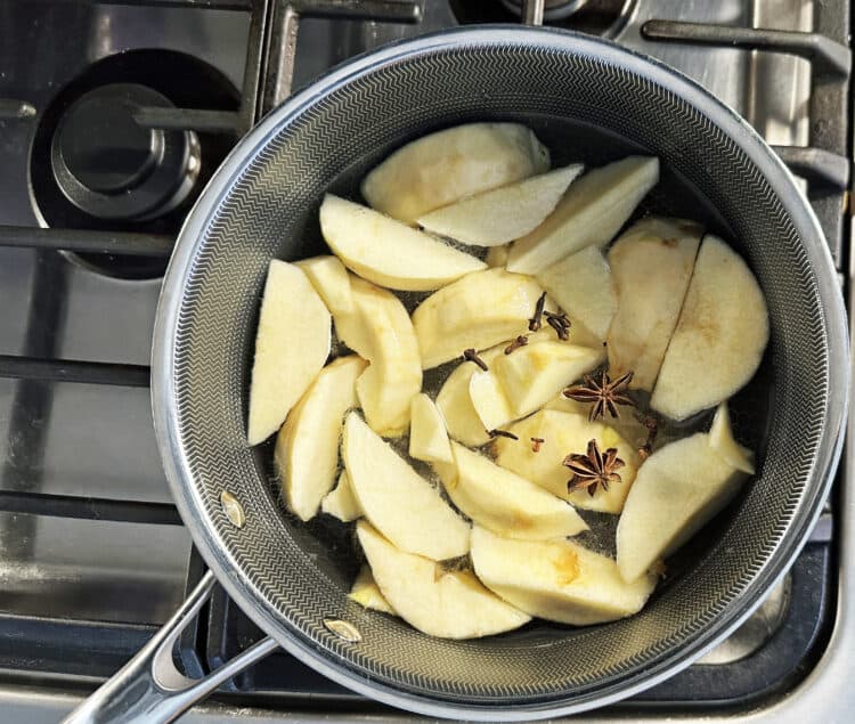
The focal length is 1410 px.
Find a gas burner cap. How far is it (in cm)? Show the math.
Position in the image: (121, 155)
Opposite edges: (58, 123), (189, 190)
Apparent span = √((189 - 58)² + (190 - 123)²) = 147 px
Physical span ≈ 5.9 cm
Distance from the camera = focal length × physical span / apparent span = 1410 × 5.9 / 147 = 56.6 cm
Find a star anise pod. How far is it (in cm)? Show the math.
Position in the image: (602, 393)
Opposite edges: (564, 396), (625, 391)
Apparent span = √((625 - 564)² + (396 - 391)²) = 61 px
Physical span ≈ 2.3 cm
Distance from the camera = focal length × physical span / apparent span = 1410 × 2.3 / 61 = 53.2 cm
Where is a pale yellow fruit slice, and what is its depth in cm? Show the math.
Position in the image: (453, 167)
Opposite edges: (364, 194), (539, 141)
Apparent span = √((539 - 364)² + (194 - 141)²) = 183 px
Physical span ≈ 7.2 cm
Distance from the camera = focal length × physical span / apparent span = 1410 × 7.2 / 183 = 55.5 cm
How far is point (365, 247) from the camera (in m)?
0.548
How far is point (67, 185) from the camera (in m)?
0.564
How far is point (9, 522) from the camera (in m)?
0.560
